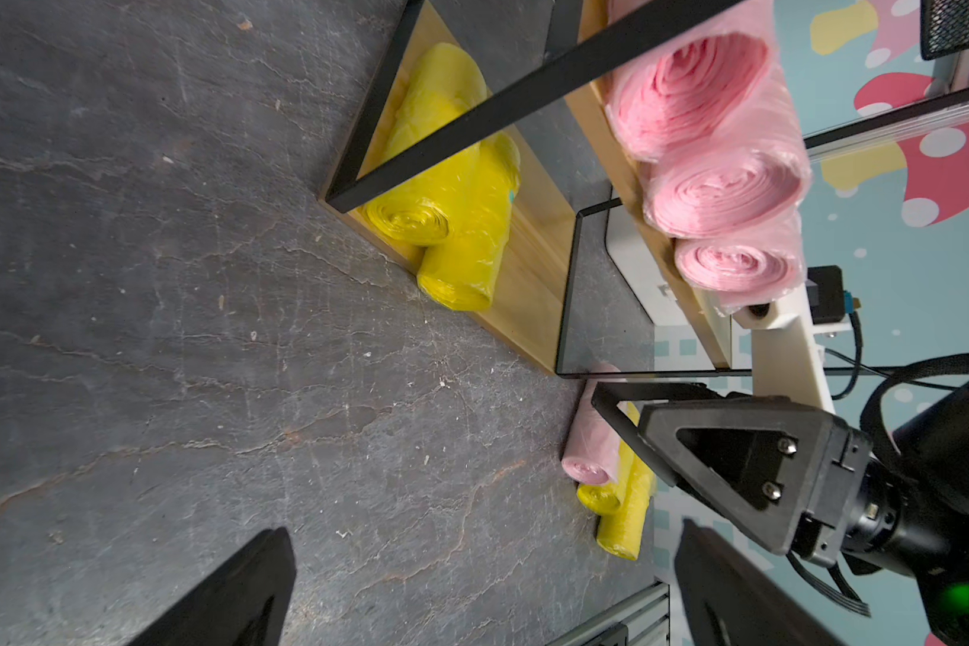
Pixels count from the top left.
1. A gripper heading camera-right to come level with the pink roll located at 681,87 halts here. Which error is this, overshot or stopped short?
stopped short
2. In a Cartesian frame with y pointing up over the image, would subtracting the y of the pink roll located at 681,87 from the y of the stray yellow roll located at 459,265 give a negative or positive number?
negative
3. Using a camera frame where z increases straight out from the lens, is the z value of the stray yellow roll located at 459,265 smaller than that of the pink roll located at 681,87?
no
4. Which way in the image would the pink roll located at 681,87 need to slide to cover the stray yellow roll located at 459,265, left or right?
left
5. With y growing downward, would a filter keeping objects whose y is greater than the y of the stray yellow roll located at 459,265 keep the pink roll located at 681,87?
no
